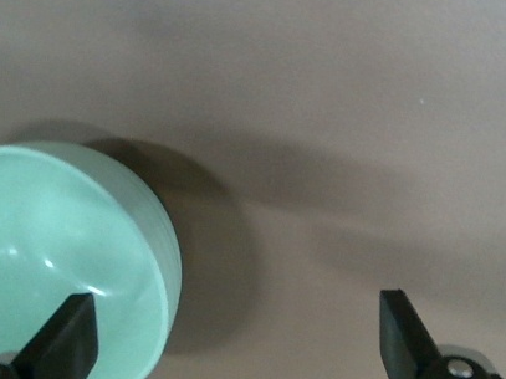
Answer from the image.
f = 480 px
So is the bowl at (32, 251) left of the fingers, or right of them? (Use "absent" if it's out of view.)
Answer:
left
